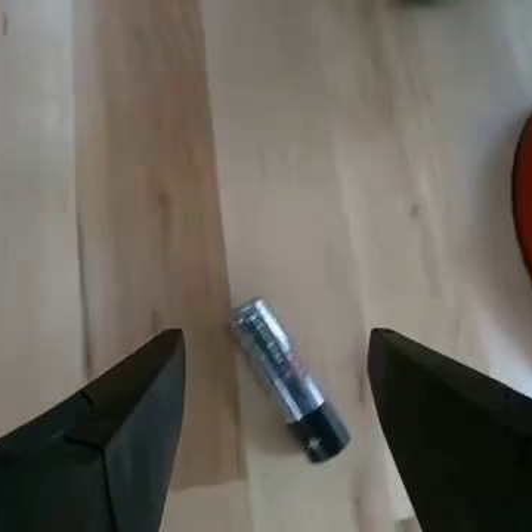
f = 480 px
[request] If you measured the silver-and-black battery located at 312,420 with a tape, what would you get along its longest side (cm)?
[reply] It's 5.0 centimeters long.
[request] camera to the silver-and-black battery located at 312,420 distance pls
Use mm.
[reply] 136 millimeters.
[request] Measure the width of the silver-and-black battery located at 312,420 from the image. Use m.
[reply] Roughly 0.012 meters.
